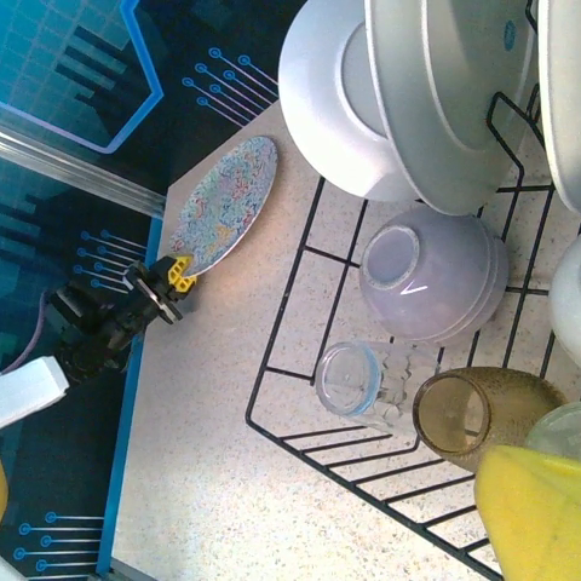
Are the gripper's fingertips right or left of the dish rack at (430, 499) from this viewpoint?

left

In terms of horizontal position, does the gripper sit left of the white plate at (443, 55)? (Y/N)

Y

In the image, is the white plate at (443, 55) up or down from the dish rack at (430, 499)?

up

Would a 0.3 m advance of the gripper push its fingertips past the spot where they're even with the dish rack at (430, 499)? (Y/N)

Y

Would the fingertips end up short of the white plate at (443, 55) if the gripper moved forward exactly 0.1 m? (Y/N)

Y

